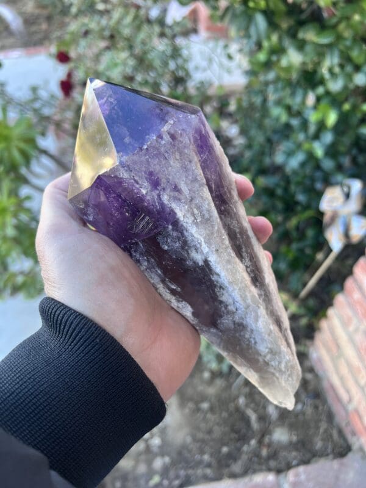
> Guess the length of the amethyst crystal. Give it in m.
Around 0.180 meters long.
